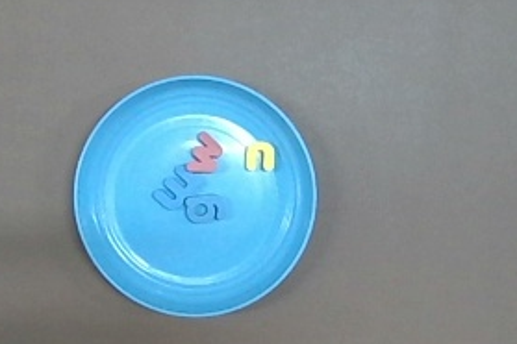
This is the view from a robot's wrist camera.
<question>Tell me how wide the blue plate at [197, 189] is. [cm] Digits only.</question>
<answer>19.7</answer>
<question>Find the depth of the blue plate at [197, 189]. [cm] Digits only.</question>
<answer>60.2</answer>
